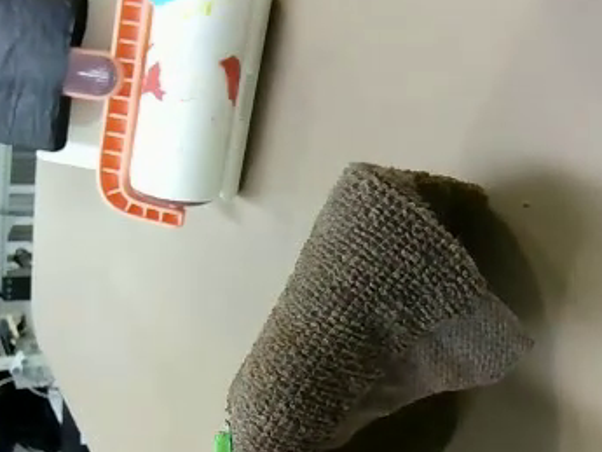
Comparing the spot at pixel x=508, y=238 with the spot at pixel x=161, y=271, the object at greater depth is the spot at pixel x=161, y=271.
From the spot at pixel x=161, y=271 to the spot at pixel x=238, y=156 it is 13 centimeters.
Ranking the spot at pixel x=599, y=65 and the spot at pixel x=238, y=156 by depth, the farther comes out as the spot at pixel x=238, y=156.
